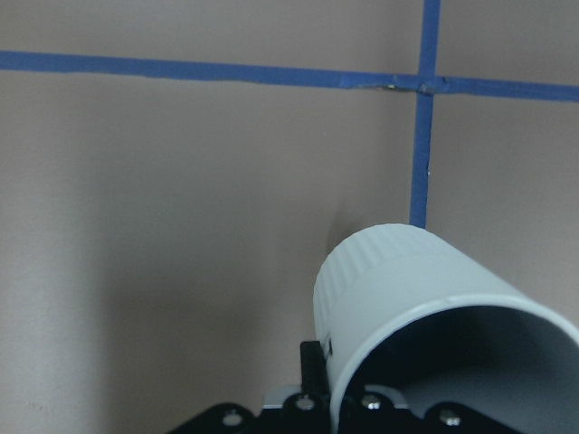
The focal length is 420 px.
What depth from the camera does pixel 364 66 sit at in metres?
0.235

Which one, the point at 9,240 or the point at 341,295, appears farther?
the point at 9,240

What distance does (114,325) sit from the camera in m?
0.230

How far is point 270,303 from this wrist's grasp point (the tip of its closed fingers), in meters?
0.082

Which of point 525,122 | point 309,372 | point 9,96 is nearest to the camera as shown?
point 309,372

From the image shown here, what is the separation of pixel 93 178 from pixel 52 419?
13.5 cm

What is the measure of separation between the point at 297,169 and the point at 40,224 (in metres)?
0.140

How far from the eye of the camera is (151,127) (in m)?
0.225

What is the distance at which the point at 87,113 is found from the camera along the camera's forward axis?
22.1cm

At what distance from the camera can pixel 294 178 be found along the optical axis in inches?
9.25

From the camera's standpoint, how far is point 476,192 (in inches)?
9.73

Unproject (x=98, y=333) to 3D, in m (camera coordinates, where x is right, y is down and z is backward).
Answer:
(-0.106, 0.063, -0.229)

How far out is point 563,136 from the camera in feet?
0.824

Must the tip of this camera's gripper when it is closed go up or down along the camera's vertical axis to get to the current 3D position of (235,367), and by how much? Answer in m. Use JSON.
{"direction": "down", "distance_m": 0.027}

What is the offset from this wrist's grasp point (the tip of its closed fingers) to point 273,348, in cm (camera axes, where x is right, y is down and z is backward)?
(-2.3, 1.7, -8.0)

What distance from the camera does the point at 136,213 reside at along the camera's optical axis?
22.7 cm

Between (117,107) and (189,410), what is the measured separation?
17.2cm

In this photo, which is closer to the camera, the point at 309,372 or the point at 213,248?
the point at 309,372

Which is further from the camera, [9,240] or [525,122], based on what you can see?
[525,122]

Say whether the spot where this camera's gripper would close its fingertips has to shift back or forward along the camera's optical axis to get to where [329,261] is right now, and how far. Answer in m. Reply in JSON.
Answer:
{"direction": "forward", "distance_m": 0.023}

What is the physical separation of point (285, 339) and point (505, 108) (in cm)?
18.6

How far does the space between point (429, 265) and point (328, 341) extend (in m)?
0.042

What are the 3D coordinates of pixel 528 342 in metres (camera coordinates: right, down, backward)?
(0.086, 0.045, -0.153)

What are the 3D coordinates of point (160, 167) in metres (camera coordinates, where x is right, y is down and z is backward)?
(-0.071, -0.028, -0.227)

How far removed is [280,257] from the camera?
0.237 metres

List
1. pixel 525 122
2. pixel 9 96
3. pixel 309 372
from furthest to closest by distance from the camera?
pixel 525 122
pixel 9 96
pixel 309 372

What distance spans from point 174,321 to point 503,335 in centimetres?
16.4
